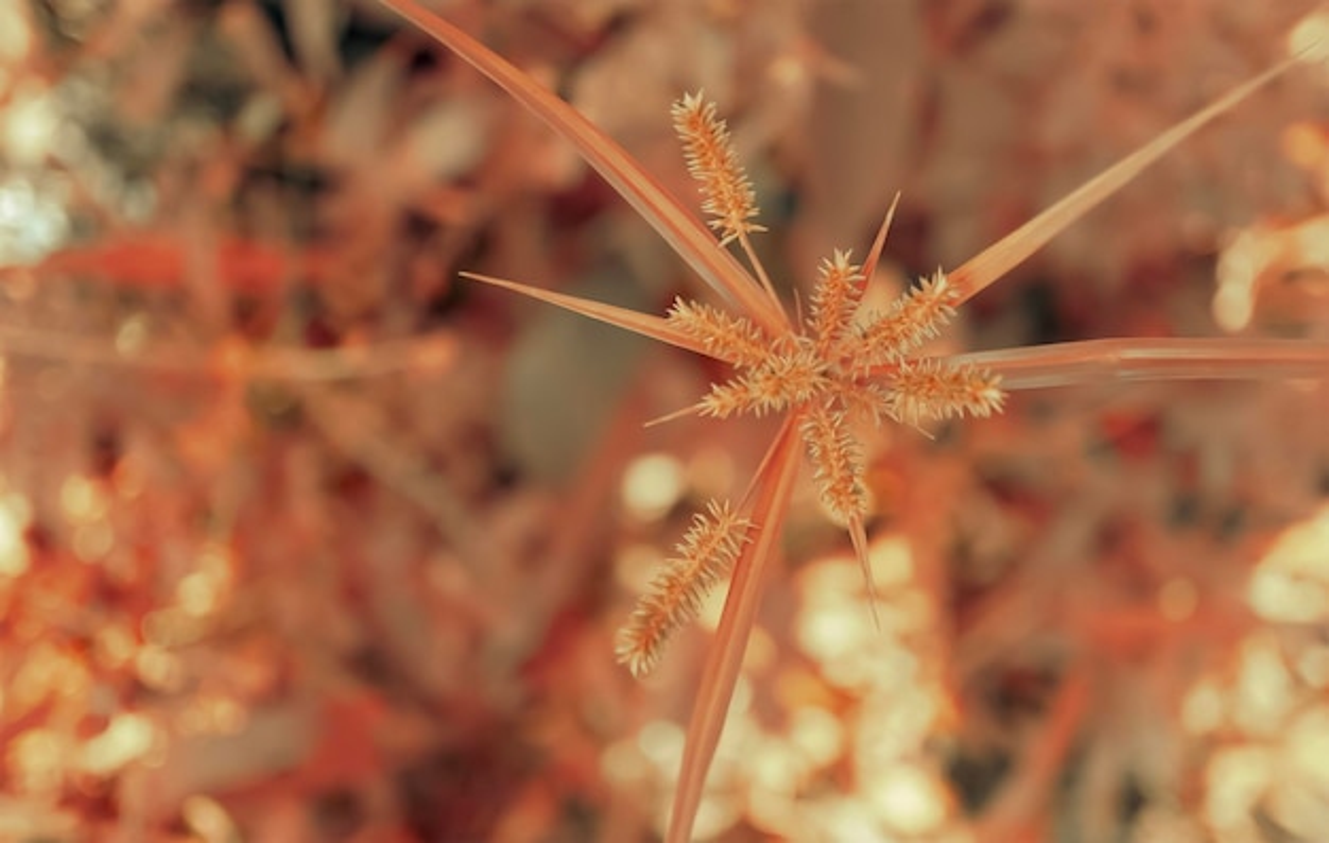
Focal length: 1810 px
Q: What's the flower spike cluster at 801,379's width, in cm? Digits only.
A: 3.3
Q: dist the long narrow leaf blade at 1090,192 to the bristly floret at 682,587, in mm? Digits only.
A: 55
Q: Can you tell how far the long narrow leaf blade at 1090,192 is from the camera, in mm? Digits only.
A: 174
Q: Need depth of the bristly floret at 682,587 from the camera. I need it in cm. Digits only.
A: 17.5
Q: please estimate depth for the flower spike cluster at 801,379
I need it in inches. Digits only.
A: 7.1
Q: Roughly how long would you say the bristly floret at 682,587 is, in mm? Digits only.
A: 18
